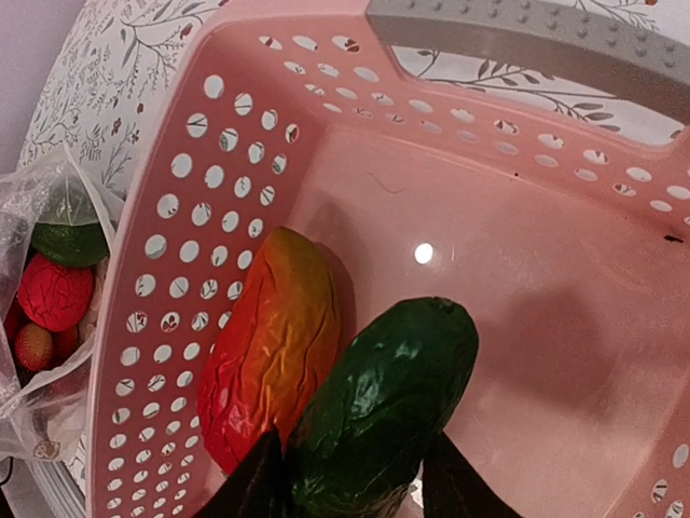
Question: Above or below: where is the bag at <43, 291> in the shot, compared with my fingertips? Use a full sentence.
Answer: In the shot, the bag at <43, 291> is above the fingertips.

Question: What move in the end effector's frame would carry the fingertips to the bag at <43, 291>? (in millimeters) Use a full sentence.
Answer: In gripper coordinates, the offset from the fingertips to the bag at <43, 291> is 232 mm left, 28 mm down and 121 mm forward.

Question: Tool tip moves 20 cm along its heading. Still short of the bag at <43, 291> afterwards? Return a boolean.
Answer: False

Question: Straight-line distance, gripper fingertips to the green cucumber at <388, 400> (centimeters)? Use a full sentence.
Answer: The gap from the gripper tips to the green cucumber at <388, 400> is around 3.2 cm.

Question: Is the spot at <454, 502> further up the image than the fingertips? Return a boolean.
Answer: False.

